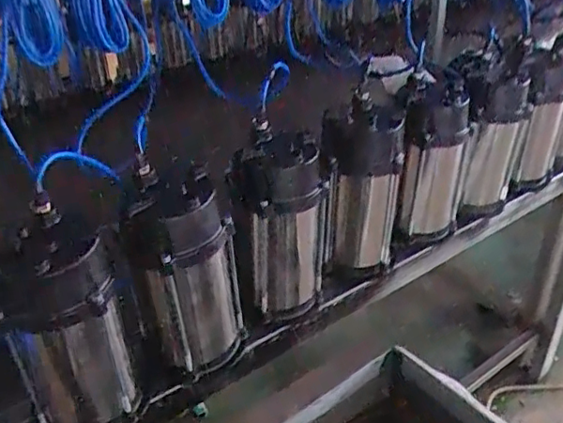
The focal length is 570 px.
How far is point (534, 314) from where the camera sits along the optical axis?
1486mm

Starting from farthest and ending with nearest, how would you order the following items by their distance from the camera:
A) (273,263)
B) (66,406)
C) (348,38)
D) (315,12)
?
(348,38), (315,12), (273,263), (66,406)

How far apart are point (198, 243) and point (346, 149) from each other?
33.3 cm

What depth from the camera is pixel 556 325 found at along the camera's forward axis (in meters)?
1.50

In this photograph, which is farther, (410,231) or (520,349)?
(520,349)

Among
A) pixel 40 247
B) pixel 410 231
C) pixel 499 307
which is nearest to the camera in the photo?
pixel 40 247

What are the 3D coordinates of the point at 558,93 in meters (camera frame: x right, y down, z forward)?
(0.474, -0.201, 0.978)

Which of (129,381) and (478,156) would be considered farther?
(478,156)

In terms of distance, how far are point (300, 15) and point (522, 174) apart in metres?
0.59

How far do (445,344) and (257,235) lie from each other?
50.22 inches

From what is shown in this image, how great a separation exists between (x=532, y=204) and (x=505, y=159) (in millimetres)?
202

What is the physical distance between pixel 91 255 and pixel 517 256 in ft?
4.79

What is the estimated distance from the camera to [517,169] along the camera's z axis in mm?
1034

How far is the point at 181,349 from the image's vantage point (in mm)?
695

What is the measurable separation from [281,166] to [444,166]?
0.963 ft

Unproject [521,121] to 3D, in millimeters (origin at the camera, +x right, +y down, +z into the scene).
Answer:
(394, -147, 938)

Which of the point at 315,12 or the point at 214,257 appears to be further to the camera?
the point at 315,12

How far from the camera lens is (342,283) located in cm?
84.4

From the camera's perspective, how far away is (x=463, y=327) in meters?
1.81

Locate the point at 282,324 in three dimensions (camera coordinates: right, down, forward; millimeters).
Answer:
(2, 158, 799)

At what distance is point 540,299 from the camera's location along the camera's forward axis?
1463mm

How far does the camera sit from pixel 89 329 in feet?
1.90

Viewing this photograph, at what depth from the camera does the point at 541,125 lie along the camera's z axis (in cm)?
102.9
